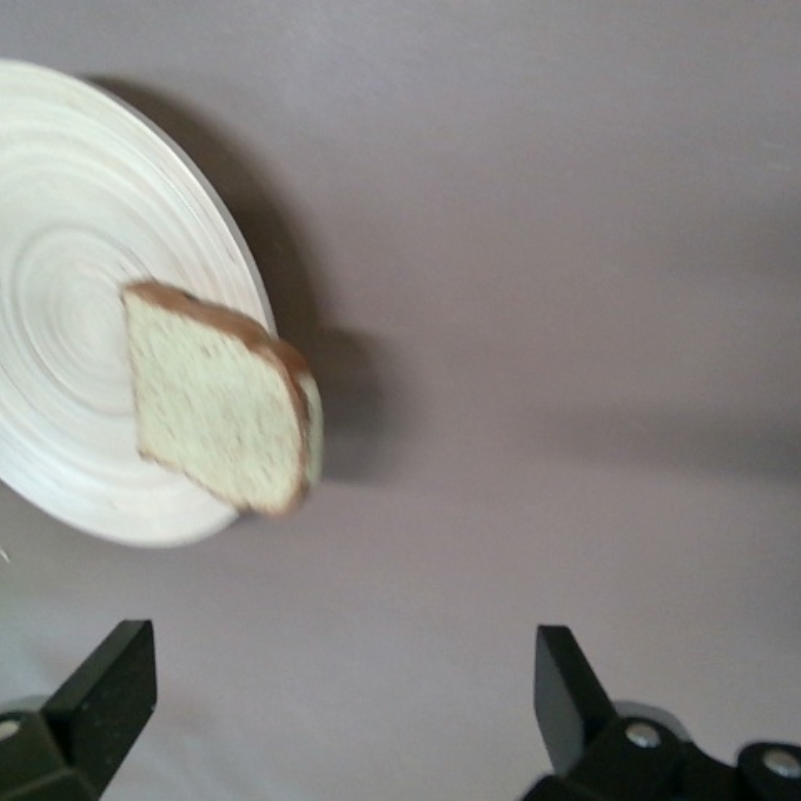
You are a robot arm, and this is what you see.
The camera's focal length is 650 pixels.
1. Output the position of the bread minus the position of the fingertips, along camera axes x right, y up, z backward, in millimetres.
(-76, 65, -174)
